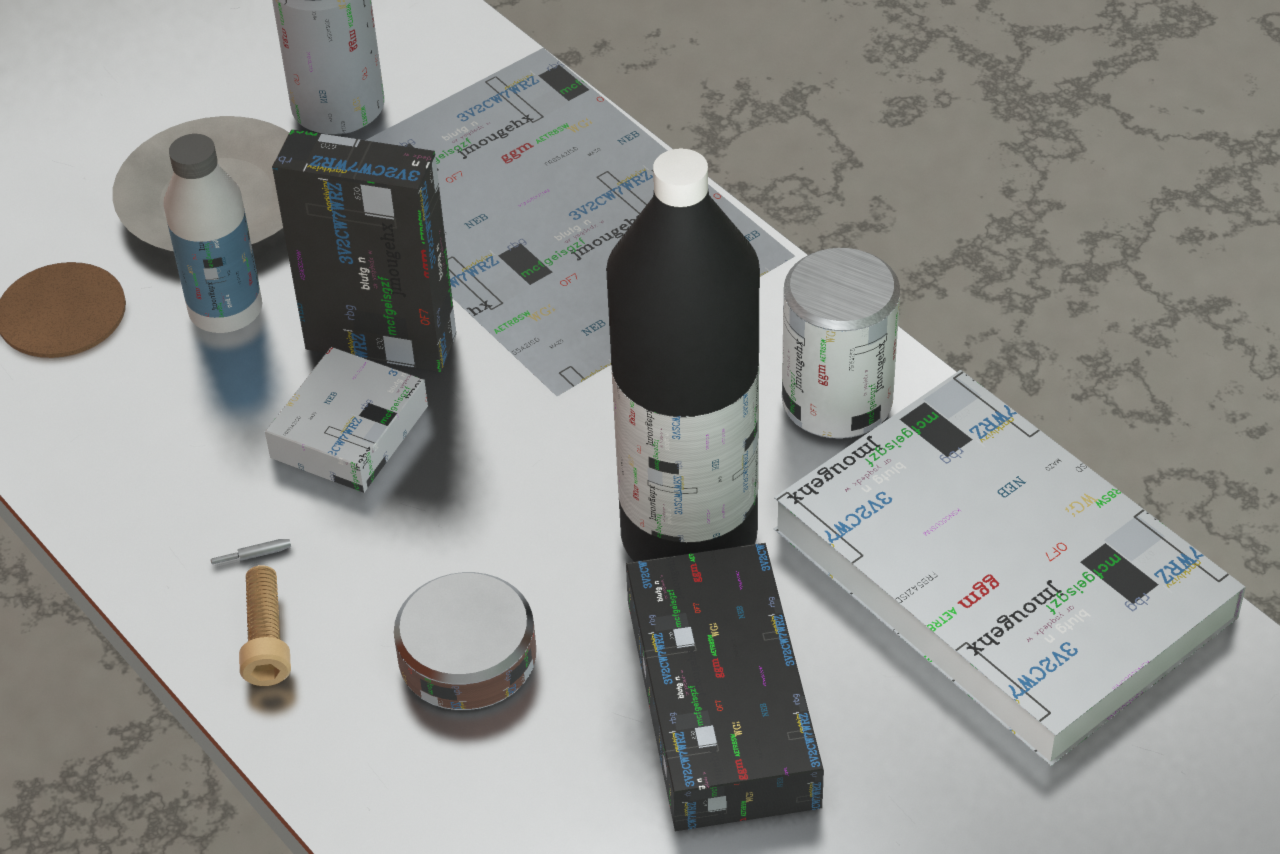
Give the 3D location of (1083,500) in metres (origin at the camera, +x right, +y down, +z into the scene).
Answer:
(0.277, 0.046, 1.607)

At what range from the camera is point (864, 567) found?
1.577 metres

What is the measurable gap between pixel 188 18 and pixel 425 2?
0.607ft

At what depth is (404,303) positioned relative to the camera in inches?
66.84

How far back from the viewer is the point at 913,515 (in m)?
1.603

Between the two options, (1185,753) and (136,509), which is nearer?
(1185,753)

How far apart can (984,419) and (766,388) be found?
15.4 centimetres

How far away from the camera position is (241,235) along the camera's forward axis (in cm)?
172.4

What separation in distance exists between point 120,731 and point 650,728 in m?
1.288

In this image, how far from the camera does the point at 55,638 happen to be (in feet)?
9.120

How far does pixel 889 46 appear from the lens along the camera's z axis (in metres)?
3.401

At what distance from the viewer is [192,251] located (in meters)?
1.715

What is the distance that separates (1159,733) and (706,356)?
356mm

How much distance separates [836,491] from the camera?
161.8cm

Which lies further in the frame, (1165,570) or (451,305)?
(451,305)

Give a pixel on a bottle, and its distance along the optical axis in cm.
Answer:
(210, 238), 170.6 cm

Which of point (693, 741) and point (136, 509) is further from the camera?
point (136, 509)

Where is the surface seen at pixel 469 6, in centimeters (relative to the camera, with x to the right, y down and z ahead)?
(-13.3, -32.8, 200.2)
